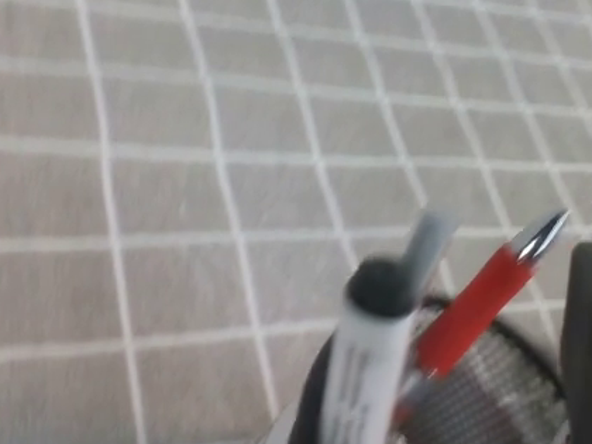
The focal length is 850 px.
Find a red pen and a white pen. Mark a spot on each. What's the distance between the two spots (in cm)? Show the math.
Red pen: at (485, 292), depth ≈ 23.0 cm
White pen: at (362, 374), depth ≈ 18.6 cm
Offset across the image ≈ 3.5 cm
Depth offset = 23.0 - 18.6 = 4.4 cm
Distance = √(offset across the image² + depth offset²) = √(3.5² + 4.4²) = 5.6 cm
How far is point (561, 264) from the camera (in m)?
0.420
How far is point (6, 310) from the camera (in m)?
0.287
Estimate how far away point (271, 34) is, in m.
0.421
